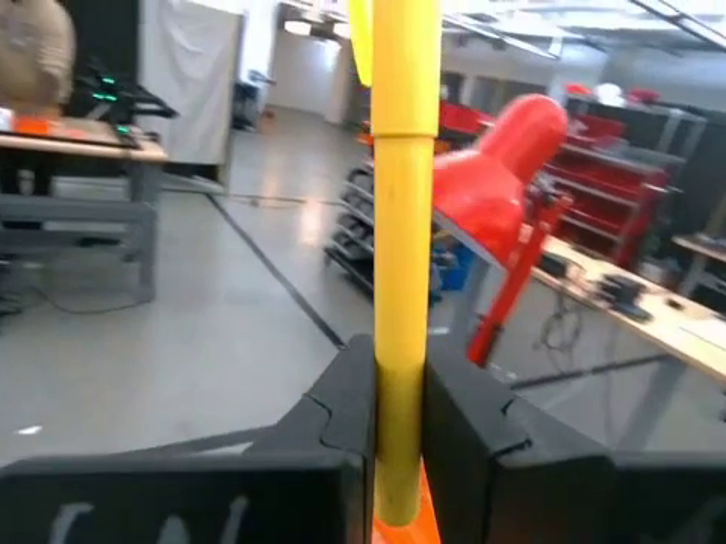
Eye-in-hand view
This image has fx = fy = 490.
**Question:** Distance of the spot at pixel column 445, row 292 relative to the spot at pixel column 469, row 404 (meters)?
**Answer:** 3.95 metres

**Question:** Tell me if the spot at pixel column 282, row 82 is beyond 2 metres from the camera. Write 1 for yes and 0 for no.
**Answer:** 1

**Question:** How far apart, point to point, are the spot at pixel column 295, row 118 and the spot at pixel column 6, row 346 (meters)?
**Answer:** 4.05 metres

**Question:** In this image, is the spot at pixel column 369, row 250 over 7 metres away from the camera? Write 1 for yes and 0 for no.
**Answer:** 0

**Question:** What's the camera's distance to the spot at pixel column 469, row 404 (meters)?
**Answer:** 0.07 metres

